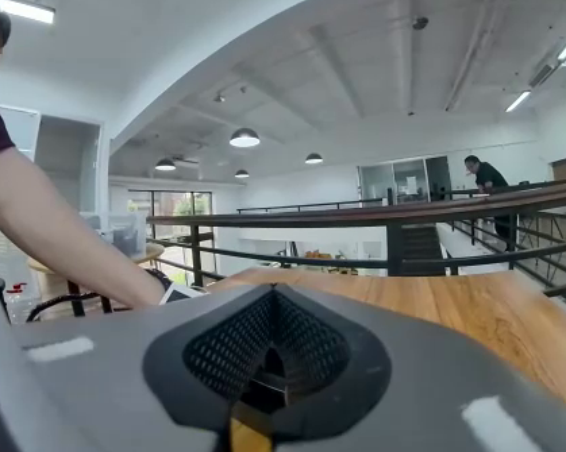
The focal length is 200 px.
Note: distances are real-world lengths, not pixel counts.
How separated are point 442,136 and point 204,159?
7.122 meters

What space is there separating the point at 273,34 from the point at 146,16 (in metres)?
2.234

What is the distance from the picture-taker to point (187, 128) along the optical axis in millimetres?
4722

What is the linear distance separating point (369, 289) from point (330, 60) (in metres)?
3.640

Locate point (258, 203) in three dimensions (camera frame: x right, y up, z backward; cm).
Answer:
(-90.2, 83.9, -750.3)

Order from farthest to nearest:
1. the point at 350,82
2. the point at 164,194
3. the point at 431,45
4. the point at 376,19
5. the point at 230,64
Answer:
the point at 164,194
the point at 350,82
the point at 431,45
the point at 376,19
the point at 230,64

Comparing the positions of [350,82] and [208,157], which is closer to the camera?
[350,82]

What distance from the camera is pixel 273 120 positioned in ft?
15.968

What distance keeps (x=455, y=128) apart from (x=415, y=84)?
2.271 m

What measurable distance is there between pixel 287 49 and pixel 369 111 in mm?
3280

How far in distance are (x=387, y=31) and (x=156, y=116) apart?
10.989 ft

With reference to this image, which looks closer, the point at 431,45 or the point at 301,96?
the point at 431,45

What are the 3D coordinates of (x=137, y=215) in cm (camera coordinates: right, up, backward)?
(-87.2, 3.5, -106.7)

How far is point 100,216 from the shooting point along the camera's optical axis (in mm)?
997

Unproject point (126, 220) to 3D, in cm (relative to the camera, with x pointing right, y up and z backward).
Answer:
(-94.5, -0.2, -105.7)

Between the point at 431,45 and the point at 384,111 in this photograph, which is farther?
the point at 384,111

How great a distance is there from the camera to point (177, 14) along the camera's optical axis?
130.2 cm

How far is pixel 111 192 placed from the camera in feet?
14.922

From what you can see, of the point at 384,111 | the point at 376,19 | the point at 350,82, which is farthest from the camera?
the point at 384,111

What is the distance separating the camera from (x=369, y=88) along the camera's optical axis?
359.6 cm

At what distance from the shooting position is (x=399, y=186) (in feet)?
18.767

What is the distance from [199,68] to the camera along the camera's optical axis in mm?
1142

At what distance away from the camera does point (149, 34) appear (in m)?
1.661
